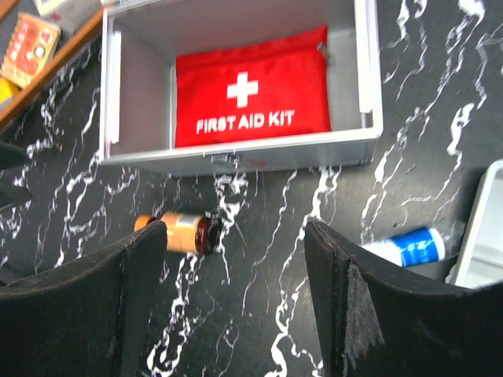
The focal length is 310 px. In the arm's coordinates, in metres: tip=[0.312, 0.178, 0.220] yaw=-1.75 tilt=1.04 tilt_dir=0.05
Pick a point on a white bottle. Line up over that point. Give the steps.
White bottle: at (425, 245)
Where the gripper would land: (306, 227)
Offset right in the picture ~ 0.114 m
Offset up in the picture ~ -0.017 m
Picture right, in the arm's axes = (cos(yaw), sin(yaw)) = (cos(-1.75), sin(-1.75)) = (-0.178, -0.984)
Picture up, in the arm's axes = (-sin(yaw), cos(yaw)) = (0.984, -0.178)
Move = offset right * picture right + offset up * picture up = 0.114 * (-0.178, -0.984) + (-0.017) * (0.984, -0.178) = (-0.037, -0.109) m
Goal = tip + move = (0.312, 0.178) + (-0.037, -0.109) = (0.275, 0.069) m
Distance to move = sqrt((-0.037)**2 + (-0.109)**2) = 0.115 m
Lined up to begin with (within 0.02 m)? 0.115 >= 0.02, so no
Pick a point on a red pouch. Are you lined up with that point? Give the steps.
Red pouch: at (262, 90)
Where the gripper would land: (306, 227)
Offset right in the picture ~ -0.036 m
Offset up in the picture ~ 0.146 m
Picture right, in the arm's axes = (cos(yaw), sin(yaw)) = (cos(-1.75), sin(-1.75)) = (-0.178, -0.984)
Picture up, in the arm's axes = (-sin(yaw), cos(yaw)) = (0.984, -0.178)
Move = offset right * picture right + offset up * picture up = -0.036 * (-0.178, -0.984) + 0.146 * (0.984, -0.178) = (0.150, 0.009) m
Goal = tip + move = (0.312, 0.178) + (0.150, 0.009) = (0.462, 0.187) m
Distance to move = sqrt(0.150**2 + 0.009**2) = 0.150 m
Lined up (within 0.02 m)? 0.150 >= 0.02, so no
